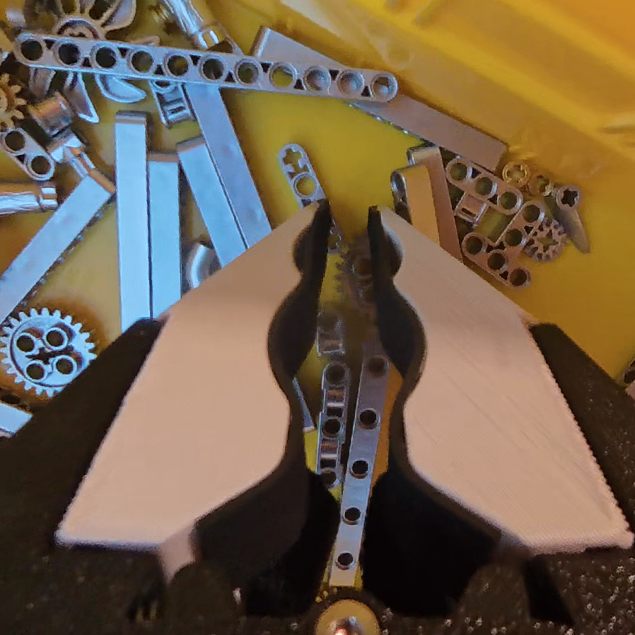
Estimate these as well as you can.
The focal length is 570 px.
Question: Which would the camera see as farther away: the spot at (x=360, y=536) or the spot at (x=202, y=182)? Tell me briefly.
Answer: Looks like the spot at (x=360, y=536).

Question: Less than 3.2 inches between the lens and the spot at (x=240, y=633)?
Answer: Yes

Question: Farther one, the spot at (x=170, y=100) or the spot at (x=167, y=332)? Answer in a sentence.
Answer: The spot at (x=170, y=100) is further.

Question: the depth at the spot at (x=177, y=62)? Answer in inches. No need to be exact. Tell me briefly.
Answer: 5 inches.

